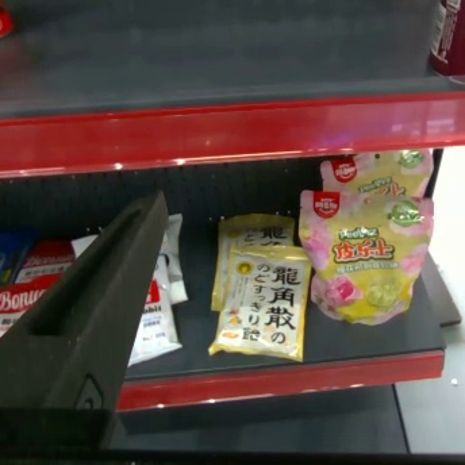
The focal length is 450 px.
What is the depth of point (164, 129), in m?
0.308
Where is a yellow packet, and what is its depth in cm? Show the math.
Pixel: (261, 303)
Edge pixels: (226, 298), (305, 305)
Apparent size = √((305 − 226)² + (305 − 298)²) = 79 px
Actual size ≈ 12.2 cm
Depth = focal length × actual size ÷ apparent size = 450 × 12.2 ÷ 79 = 69.5 cm
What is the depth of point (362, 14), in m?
0.430
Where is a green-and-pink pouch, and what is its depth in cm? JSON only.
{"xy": [369, 242], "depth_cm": 60.2}
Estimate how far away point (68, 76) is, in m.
0.345
